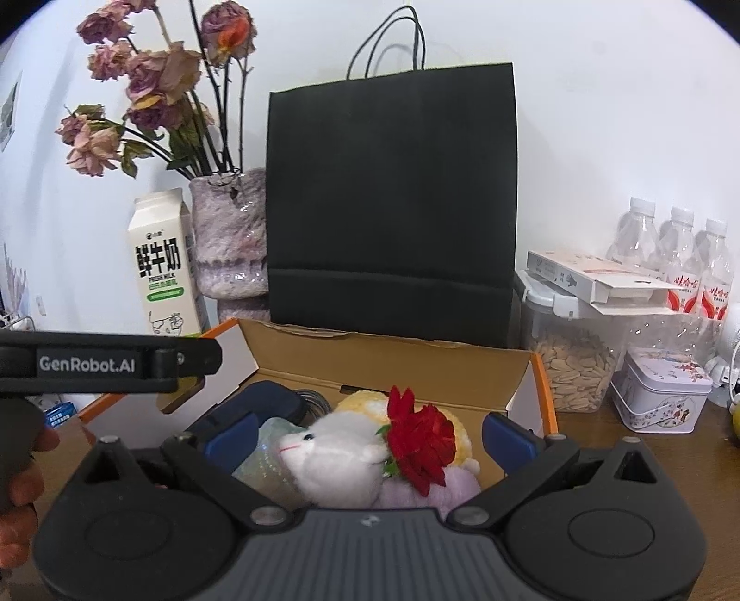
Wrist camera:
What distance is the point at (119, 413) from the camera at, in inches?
8.5 in

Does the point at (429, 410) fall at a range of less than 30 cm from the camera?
yes

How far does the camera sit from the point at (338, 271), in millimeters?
333 mm

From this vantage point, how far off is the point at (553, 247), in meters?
0.356 m

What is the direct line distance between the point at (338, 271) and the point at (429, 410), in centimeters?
19.5 cm

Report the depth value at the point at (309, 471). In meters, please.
0.159 m

